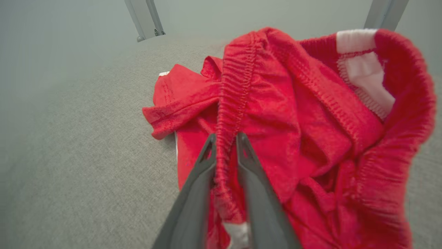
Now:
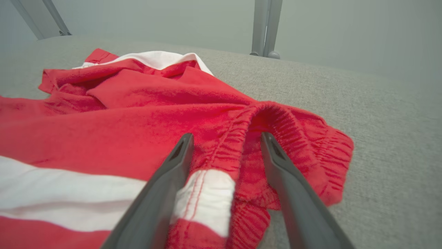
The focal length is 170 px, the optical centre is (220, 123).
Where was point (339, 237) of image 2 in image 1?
on the gripper
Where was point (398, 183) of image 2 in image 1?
out of view
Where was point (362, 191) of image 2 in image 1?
out of view
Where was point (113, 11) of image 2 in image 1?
[208, 12]
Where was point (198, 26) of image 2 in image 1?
[297, 26]
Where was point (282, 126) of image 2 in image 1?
moved
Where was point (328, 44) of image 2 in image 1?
out of view
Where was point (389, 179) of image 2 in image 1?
out of view
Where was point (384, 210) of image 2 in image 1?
out of view
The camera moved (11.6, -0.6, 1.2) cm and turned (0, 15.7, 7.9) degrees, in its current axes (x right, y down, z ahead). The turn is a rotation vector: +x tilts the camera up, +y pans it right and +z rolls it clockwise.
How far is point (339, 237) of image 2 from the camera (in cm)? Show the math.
Match in image 1: it moves with the camera, so can't triangulate
Estimated depth ≈ 5.3 cm
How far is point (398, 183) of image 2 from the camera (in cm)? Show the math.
Match in image 1: out of view, so can't triangulate
Estimated depth ≈ 10.9 cm
